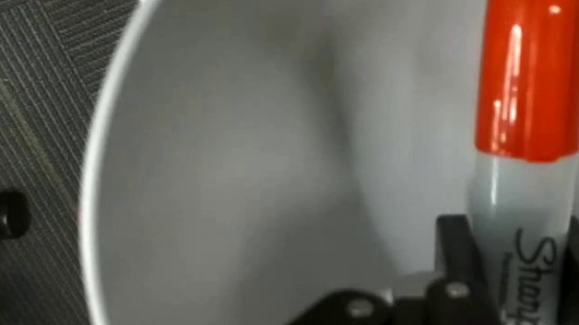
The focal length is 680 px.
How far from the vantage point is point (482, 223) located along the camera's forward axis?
138 mm

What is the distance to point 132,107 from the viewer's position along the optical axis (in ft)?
0.381

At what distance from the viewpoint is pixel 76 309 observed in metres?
1.086

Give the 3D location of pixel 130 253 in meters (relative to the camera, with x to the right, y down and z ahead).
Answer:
(-0.029, 0.017, 0.128)

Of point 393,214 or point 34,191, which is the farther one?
point 34,191

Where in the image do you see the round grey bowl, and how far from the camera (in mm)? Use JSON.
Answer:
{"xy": [220, 130], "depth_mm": 140}

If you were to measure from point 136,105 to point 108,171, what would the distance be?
1.2cm

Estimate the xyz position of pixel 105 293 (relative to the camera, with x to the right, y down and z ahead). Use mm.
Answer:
(-32, 23, 124)

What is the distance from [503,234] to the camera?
0.443 ft

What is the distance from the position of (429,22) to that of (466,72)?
0.053 ft

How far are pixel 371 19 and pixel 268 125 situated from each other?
34 millimetres

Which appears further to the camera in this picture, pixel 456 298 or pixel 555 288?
pixel 555 288

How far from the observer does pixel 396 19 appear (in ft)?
0.517

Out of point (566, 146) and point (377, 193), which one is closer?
point (566, 146)

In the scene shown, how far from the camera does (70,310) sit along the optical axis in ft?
3.573

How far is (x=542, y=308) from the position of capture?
0.457 feet

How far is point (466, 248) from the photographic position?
14.4cm

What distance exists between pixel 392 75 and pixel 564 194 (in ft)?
0.174
